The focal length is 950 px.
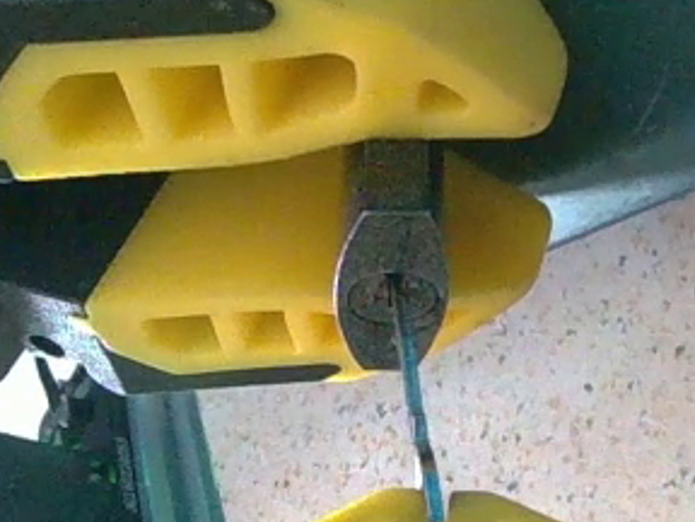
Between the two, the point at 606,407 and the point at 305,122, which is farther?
the point at 606,407

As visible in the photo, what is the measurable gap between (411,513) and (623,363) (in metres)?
0.173

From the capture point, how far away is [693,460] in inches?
8.59

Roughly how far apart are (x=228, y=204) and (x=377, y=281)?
33 millimetres

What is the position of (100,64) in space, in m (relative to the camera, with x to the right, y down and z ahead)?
(-0.025, -0.020, 0.097)

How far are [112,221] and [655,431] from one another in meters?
0.150

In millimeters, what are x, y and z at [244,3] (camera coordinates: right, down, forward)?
(-10, -25, 91)

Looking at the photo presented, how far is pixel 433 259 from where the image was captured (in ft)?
0.357

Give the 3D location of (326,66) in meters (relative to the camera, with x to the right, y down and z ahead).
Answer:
(-0.002, -0.021, 0.103)

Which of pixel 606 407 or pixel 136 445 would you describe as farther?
pixel 136 445

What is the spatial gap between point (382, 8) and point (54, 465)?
0.371m

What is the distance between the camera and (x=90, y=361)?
0.145 meters

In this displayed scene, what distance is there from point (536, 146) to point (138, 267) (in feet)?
0.187

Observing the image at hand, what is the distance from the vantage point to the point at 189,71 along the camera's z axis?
0.334 feet

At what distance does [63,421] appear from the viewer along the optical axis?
49.3 cm

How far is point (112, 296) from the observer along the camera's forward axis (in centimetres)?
13.1

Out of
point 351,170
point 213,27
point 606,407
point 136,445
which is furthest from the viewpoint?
point 136,445

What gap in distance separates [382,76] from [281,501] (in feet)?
0.896

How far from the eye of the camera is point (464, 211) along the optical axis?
0.125 m

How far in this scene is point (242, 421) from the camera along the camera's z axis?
391 mm

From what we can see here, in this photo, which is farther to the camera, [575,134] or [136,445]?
[136,445]

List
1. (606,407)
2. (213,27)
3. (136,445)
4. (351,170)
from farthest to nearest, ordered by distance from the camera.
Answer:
(136,445), (606,407), (351,170), (213,27)

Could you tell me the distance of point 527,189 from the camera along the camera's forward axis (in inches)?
5.20
